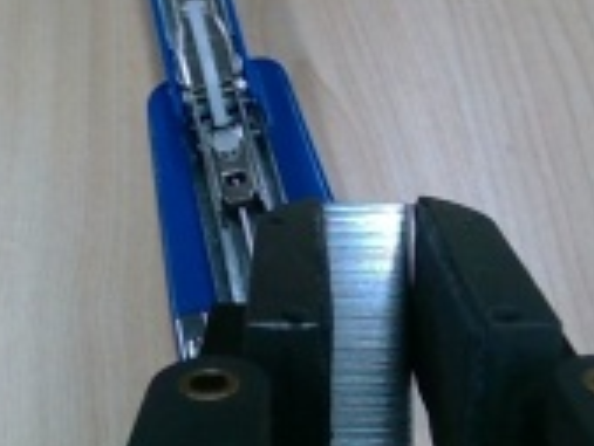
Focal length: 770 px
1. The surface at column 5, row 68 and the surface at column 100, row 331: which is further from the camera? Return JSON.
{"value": "surface at column 5, row 68"}
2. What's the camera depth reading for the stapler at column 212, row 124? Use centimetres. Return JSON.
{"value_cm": 22.6}
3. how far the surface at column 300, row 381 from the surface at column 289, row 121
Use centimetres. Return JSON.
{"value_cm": 17.8}
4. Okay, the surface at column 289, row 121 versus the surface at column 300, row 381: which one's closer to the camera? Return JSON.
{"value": "surface at column 300, row 381"}
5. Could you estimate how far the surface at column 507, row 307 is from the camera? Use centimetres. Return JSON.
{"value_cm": 7.5}
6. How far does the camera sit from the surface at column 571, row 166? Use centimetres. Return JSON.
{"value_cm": 24.3}
